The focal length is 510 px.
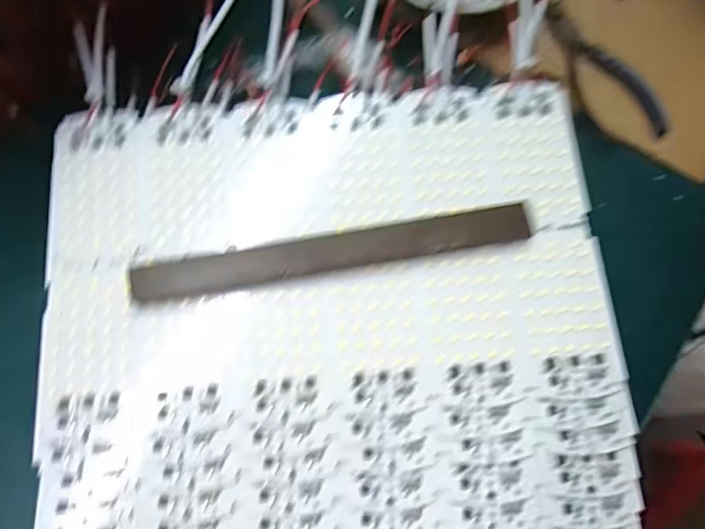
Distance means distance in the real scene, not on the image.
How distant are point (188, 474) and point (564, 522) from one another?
189 millimetres

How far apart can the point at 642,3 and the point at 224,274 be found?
39.6 cm

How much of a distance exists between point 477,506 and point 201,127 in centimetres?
25.4

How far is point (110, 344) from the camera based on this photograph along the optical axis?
267 mm

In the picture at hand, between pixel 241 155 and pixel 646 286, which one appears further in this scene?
pixel 646 286

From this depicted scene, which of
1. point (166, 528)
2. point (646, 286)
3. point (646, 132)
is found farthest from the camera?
point (646, 132)

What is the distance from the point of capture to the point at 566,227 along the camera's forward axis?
292 millimetres

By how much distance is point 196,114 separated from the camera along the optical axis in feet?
0.973

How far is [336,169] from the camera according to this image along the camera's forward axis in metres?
0.292

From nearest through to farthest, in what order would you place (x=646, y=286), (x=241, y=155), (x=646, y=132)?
(x=241, y=155)
(x=646, y=286)
(x=646, y=132)

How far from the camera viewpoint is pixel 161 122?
0.967 feet

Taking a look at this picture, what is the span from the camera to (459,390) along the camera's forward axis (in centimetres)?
26.8

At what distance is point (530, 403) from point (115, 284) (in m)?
0.229

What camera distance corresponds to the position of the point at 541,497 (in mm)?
264

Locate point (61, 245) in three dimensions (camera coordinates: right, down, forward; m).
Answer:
(-0.163, -0.011, 0.279)

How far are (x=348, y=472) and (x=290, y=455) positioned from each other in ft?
0.101

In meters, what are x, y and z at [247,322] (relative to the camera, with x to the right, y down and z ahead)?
(-0.056, 0.030, 0.268)

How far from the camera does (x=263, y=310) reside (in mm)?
269

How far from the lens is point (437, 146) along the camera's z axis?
30.0cm

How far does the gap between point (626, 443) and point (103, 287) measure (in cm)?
28.8

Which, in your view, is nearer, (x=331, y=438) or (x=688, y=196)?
(x=331, y=438)

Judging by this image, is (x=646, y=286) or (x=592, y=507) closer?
(x=592, y=507)

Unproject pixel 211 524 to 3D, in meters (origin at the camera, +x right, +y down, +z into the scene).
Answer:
(-0.070, 0.128, 0.251)
